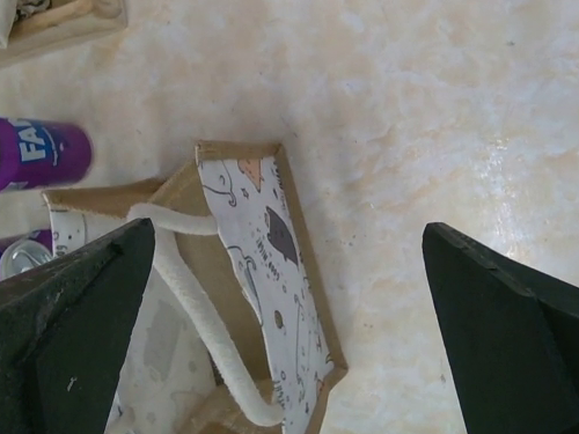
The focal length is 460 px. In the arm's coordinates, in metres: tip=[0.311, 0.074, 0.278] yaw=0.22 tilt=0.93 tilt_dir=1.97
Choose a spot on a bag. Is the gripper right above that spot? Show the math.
Bag: at (247, 284)
Going straight down, the gripper lands at: (356, 199)
Offset right in the picture ≈ -0.052 m
Offset up in the picture ≈ -0.046 m
Picture right, in the arm's axes = (cos(yaw), sin(yaw)) = (cos(0.22), sin(0.22)) = (0.976, 0.218)
Picture up, in the arm's axes = (-sin(yaw), cos(yaw)) = (-0.218, 0.976)
Move = offset right × picture right + offset up × picture up = -0.052 × (0.976, 0.218) + (-0.046) × (-0.218, 0.976) = (-0.041, -0.056) m
Target = tip + move = (0.311, 0.074) + (-0.041, -0.056) = (0.270, 0.018) m
Distance to move = √((-0.041)² + (-0.056)²) = 0.069 m
Lined up (within 0.02 m)? 0.069 ≥ 0.02, so no
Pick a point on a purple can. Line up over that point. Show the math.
Purple can: at (0, 259)
Going straight down, the gripper lands at: (356, 199)
Offset right in the picture ≈ -0.271 m
Offset up in the picture ≈ -0.049 m
Picture right, in the arm's axes = (cos(yaw), sin(yaw)) = (cos(0.22), sin(0.22)) = (0.976, 0.218)
Picture up, in the arm's axes = (-sin(yaw), cos(yaw)) = (-0.218, 0.976)
Move = offset right × picture right + offset up × picture up = -0.271 × (0.976, 0.218) + (-0.049) × (-0.218, 0.976) = (-0.254, -0.107) m
Target = tip + move = (0.311, 0.074) + (-0.254, -0.107) = (0.057, -0.033) m
Distance to move = √((-0.254)² + (-0.107)²) = 0.276 m
Lined up to begin with (within 0.02 m)? 0.276 ≥ 0.02, so no
